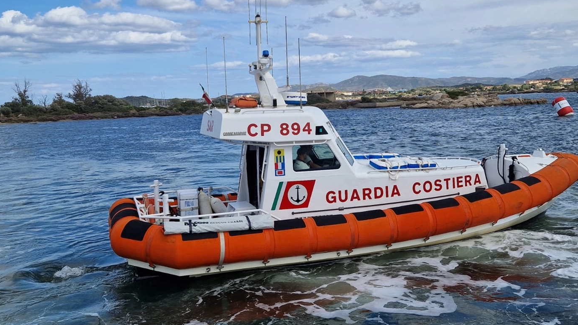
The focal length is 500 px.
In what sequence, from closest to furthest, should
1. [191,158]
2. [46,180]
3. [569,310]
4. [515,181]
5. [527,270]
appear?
[569,310]
[527,270]
[515,181]
[46,180]
[191,158]

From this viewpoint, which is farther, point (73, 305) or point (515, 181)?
point (515, 181)

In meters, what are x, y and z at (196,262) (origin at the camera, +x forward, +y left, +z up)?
(7.03, 1.31, -1.41)

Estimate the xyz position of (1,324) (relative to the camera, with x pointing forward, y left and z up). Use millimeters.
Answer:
(6765, 3908, -2203)

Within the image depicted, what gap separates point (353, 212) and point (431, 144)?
18861 millimetres

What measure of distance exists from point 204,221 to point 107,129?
57.2 m

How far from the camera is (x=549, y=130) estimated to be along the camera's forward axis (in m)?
29.4

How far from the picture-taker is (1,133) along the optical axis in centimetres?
5639

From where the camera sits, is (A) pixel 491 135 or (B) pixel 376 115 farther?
(B) pixel 376 115

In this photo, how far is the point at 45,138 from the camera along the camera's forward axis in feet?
150

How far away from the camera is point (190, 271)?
7.20 metres

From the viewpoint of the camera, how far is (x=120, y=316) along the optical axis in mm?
6842

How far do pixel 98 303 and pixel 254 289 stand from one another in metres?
2.28

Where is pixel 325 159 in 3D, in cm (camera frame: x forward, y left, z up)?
(818, -60, 6)

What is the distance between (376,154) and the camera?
32.4 ft

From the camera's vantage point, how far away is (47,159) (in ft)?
90.7

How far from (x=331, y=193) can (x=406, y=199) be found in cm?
140

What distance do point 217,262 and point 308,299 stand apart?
4.57 ft

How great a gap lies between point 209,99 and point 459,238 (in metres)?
4.95

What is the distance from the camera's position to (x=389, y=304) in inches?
269

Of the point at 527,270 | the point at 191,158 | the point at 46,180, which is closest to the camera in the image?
the point at 527,270

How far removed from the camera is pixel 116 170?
21.3 meters

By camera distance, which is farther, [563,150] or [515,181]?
[563,150]
